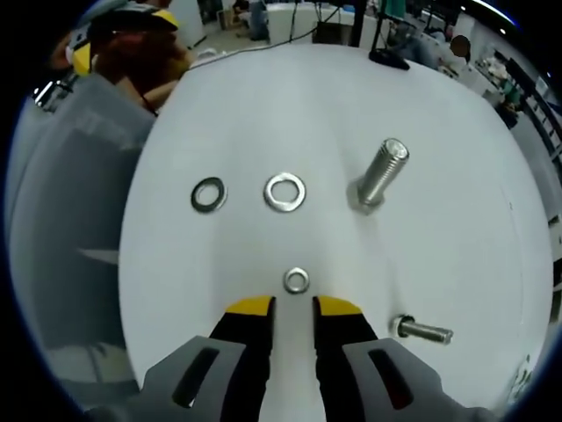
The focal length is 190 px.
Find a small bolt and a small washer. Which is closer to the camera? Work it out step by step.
Small bolt: at (422, 331), depth: about 7.9 cm
Small washer: at (295, 280), depth: about 12.6 cm
Comparison: 7.9 < 12.6
Answer: small bolt
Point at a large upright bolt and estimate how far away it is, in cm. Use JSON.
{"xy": [382, 175], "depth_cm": 10.4}
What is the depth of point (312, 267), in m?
0.13
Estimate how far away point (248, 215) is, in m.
0.15
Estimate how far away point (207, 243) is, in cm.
13.8
